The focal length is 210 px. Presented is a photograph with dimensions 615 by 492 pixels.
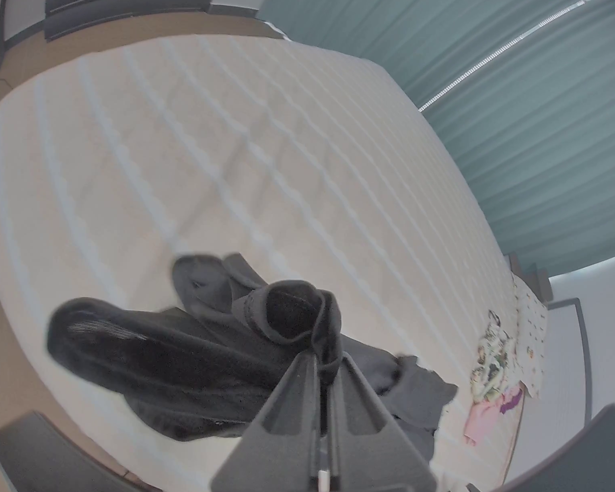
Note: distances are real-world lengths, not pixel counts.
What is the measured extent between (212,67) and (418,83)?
4.424ft

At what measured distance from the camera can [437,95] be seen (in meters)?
1.000

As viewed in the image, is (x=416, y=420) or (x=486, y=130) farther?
(x=486, y=130)

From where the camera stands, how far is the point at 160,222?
0.615 feet

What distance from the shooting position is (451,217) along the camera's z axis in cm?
60.5

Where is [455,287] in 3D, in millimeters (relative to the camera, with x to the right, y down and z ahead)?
(391, 111, 473)

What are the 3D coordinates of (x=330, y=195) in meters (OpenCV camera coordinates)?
(0.035, -0.079, 0.321)

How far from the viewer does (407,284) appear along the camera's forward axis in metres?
0.360

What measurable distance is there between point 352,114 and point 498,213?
1.463 metres

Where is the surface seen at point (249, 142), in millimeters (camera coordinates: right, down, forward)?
(-84, -146, 274)

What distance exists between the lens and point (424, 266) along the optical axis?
1.355ft

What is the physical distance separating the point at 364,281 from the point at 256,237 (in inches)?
6.67

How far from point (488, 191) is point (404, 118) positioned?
98.5 cm

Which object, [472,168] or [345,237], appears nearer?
[345,237]

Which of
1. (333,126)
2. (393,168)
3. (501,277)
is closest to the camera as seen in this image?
(333,126)

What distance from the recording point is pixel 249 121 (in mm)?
289

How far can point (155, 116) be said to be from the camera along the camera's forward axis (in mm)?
212

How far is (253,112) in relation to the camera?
0.981 ft

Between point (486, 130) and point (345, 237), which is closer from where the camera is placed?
point (345, 237)

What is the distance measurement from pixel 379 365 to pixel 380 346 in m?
0.053

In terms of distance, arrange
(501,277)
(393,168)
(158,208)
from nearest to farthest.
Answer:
(158,208) → (393,168) → (501,277)

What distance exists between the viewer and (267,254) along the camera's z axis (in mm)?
239

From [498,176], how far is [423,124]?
0.741 meters
